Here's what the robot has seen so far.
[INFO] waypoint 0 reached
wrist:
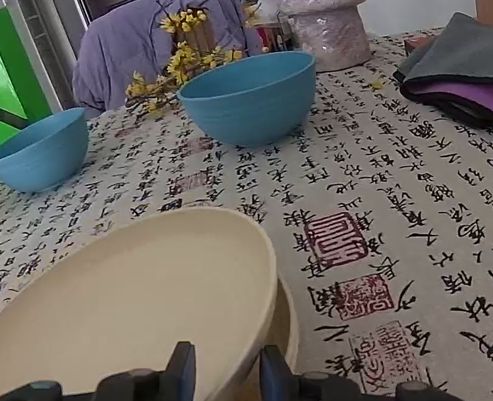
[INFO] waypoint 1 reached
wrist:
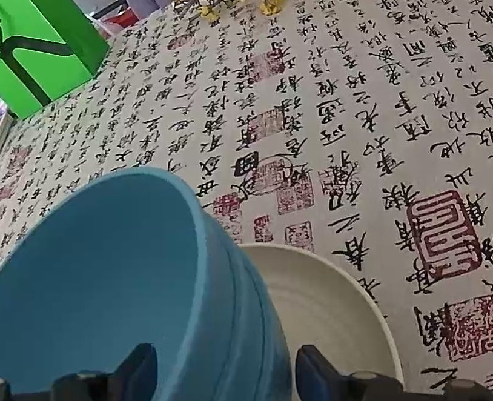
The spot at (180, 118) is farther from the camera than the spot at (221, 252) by 31.0 centimetres.
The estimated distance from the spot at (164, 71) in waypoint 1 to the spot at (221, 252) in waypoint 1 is 44.8 centimetres.
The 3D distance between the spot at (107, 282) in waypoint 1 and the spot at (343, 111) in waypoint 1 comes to 22.6 centimetres.
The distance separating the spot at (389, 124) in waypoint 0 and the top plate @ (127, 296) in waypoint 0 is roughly 30.7 centimetres.
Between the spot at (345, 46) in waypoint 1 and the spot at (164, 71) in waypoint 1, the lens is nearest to the spot at (345, 46) in waypoint 1.
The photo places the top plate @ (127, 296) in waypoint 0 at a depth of 22.7 centimetres.
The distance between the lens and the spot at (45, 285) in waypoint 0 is 23.9 centimetres.
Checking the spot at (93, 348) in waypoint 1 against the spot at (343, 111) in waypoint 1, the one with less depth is the spot at (93, 348) in waypoint 1.
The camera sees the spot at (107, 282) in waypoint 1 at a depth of 19.1 centimetres.
